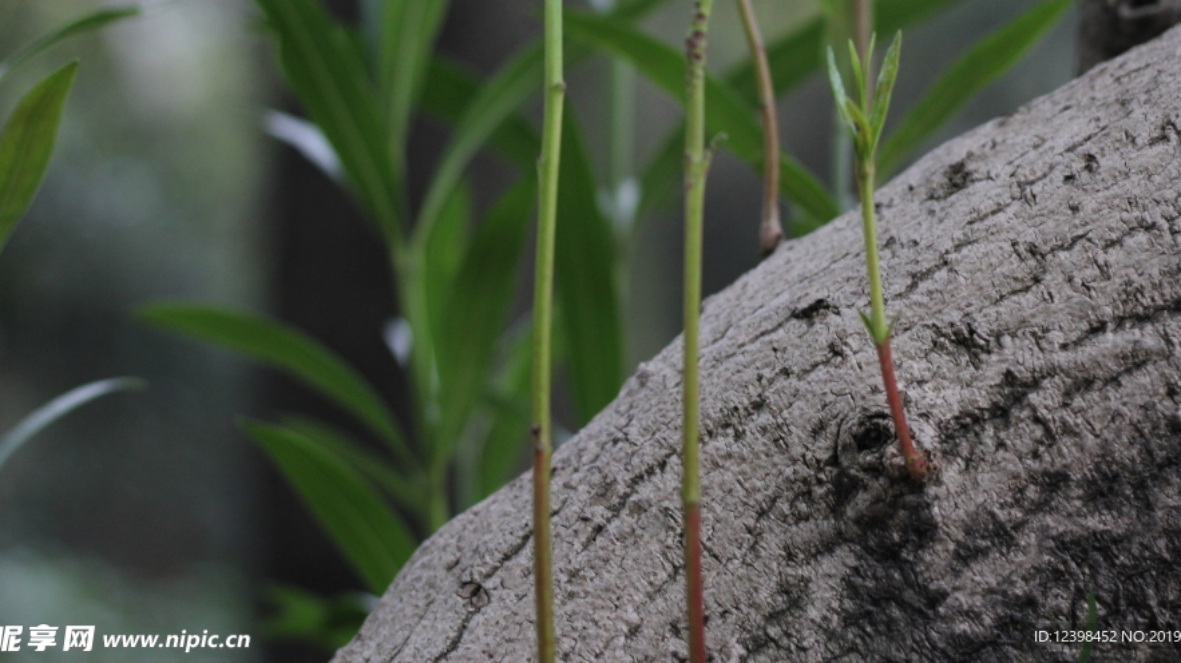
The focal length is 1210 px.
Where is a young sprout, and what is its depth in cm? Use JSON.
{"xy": [866, 171], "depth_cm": 26.2}
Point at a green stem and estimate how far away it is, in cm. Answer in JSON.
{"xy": [882, 325], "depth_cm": 25.9}
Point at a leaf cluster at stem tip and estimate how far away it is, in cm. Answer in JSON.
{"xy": [867, 96], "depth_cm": 27.4}
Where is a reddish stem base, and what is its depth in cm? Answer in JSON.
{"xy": [899, 413], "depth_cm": 26.9}
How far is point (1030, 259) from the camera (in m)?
0.302
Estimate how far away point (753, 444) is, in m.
0.300
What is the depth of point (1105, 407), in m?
0.280
